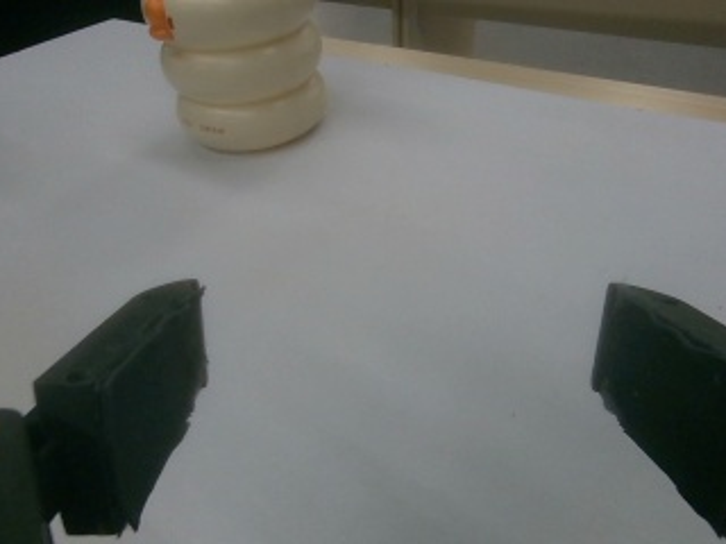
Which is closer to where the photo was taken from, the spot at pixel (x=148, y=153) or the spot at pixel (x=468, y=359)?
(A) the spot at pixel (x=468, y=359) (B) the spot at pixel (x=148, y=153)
(A)
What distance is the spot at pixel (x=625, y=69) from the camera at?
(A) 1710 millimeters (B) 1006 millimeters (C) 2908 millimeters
(A)
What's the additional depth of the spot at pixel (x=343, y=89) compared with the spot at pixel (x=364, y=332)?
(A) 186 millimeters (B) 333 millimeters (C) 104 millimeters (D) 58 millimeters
(A)
